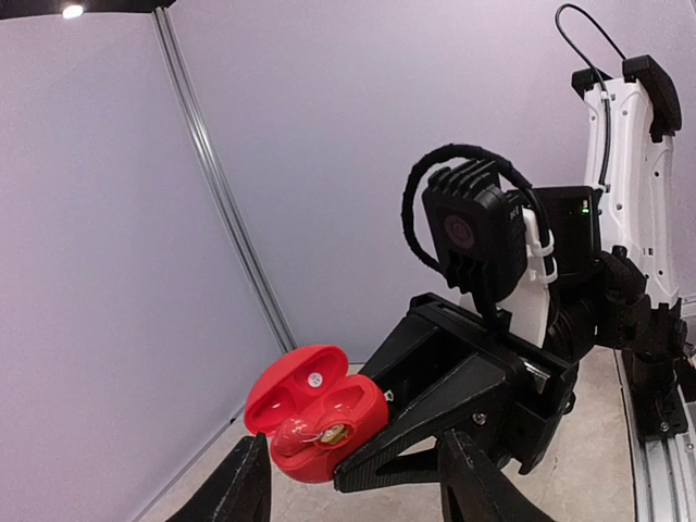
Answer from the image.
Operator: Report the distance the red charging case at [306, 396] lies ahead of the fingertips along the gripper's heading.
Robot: 4.2 cm
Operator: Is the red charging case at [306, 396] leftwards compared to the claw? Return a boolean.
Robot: True
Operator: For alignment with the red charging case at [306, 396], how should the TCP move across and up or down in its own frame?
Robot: Left by 1.8 cm / down by 2.2 cm
